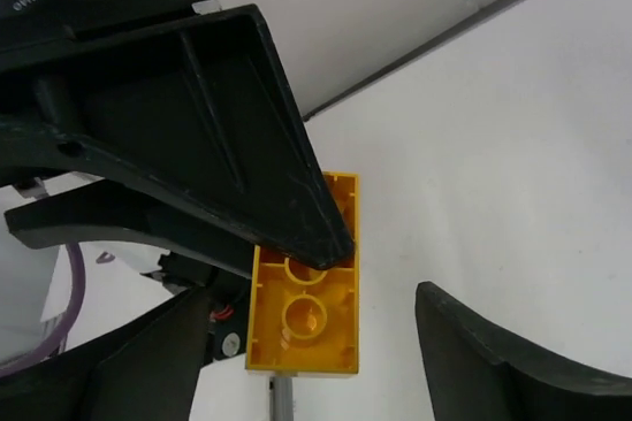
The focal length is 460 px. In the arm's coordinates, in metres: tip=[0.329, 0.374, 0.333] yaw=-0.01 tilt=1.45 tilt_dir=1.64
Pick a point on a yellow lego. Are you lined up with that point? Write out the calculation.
Yellow lego: pixel (304, 308)
Going straight down, the gripper lands at: (312, 293)
Error right in the image ~ 0.005 m
Error up in the image ~ -0.011 m
Image right, in the arm's axes = (cos(yaw), sin(yaw)) = (cos(-0.01), sin(-0.01)) = (1.000, -0.010)
Image up, in the arm's axes = (-sin(yaw), cos(yaw)) = (0.010, 1.000)
Move = error right * image right + error up * image up = 0.005 * (1.000, -0.010) + (-0.011) * (0.010, 1.000) = (0.005, -0.011) m
Target = tip + move = (0.329, 0.374) + (0.005, -0.011) = (0.334, 0.363) m
Distance to move = sqrt(0.005**2 + (-0.011)**2) = 0.012 m
Lined up (within 0.02 m)? 0.012 < 0.02, so yes
